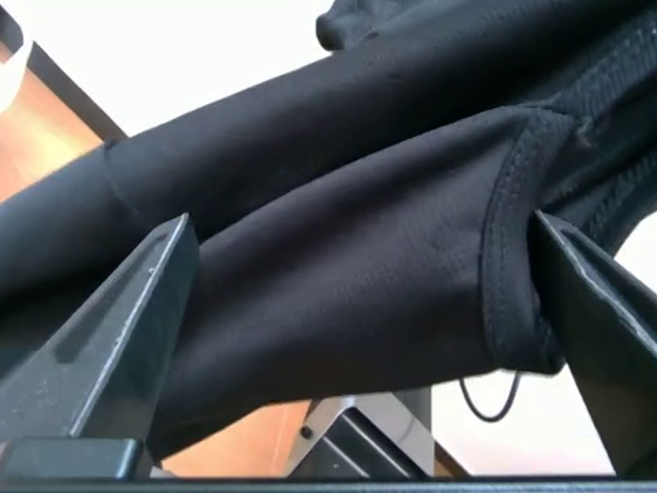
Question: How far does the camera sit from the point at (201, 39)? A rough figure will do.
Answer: It's roughly 1.18 m from the lens.

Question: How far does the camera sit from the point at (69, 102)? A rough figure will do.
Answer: It's roughly 1.28 m from the lens.

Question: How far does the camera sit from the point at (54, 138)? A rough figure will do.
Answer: It's roughly 1.23 m from the lens.

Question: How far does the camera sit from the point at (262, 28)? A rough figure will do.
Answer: It's roughly 1.16 m from the lens.

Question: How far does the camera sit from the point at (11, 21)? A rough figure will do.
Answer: It's roughly 1.12 m from the lens.

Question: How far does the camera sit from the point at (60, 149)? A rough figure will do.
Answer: It's roughly 1.24 m from the lens.

